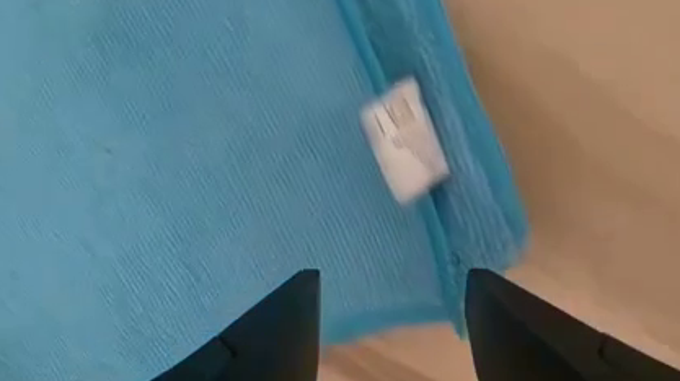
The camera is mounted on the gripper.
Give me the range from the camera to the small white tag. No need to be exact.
14cm
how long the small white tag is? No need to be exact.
3cm
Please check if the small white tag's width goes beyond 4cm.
no
